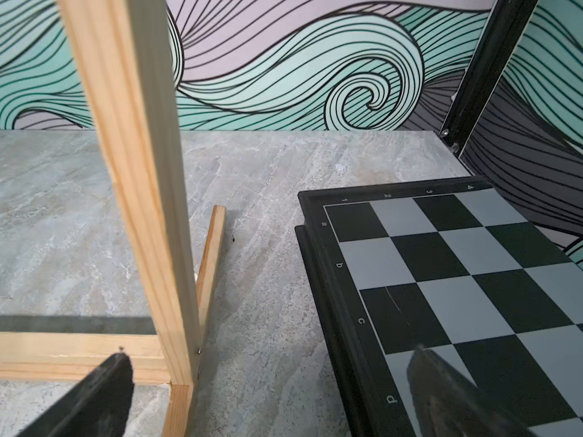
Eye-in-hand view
lateral correction for the chessboard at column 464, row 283: Right
sensor-to-chessboard distance: 18.9 centimeters
